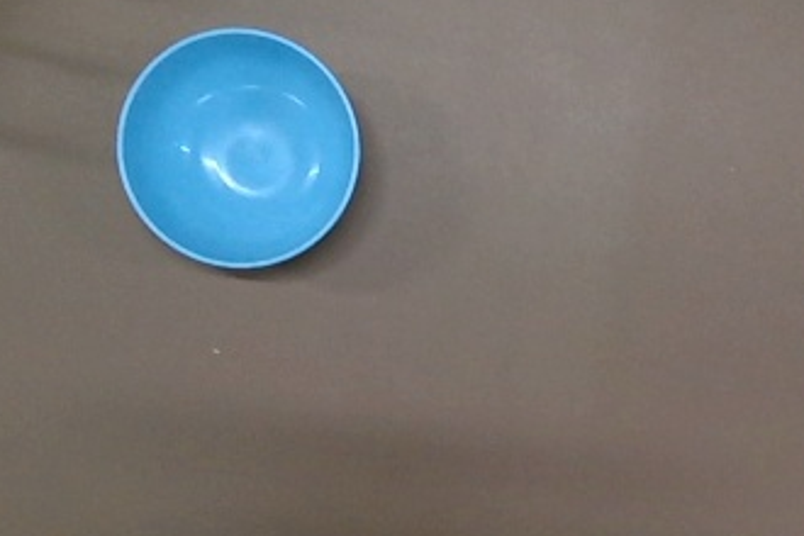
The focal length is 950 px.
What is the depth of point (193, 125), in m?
0.554
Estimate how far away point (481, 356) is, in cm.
59.9
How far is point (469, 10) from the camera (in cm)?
58.3
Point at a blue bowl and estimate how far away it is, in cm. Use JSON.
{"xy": [239, 135], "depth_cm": 56.4}
